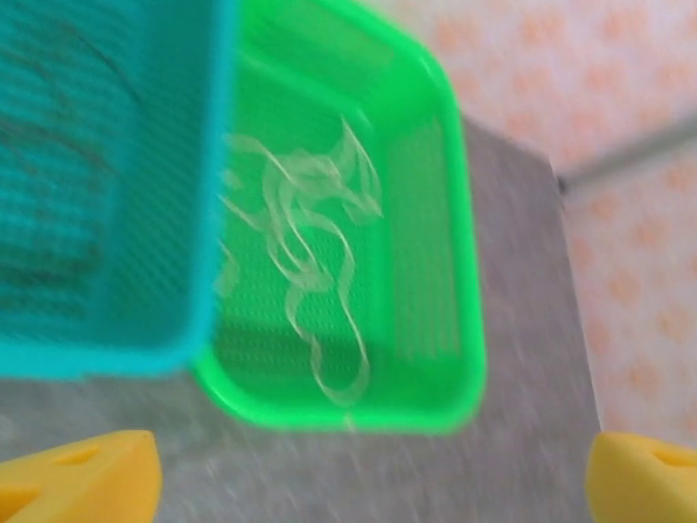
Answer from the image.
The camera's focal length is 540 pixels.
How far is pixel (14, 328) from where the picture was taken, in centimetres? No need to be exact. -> about 33 cm
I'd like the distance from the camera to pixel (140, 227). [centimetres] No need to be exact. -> about 36 cm
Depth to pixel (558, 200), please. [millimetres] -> about 847 mm
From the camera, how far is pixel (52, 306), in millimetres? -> about 346 mm
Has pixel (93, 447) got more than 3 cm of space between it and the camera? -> yes
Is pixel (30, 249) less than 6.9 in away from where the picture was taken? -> no
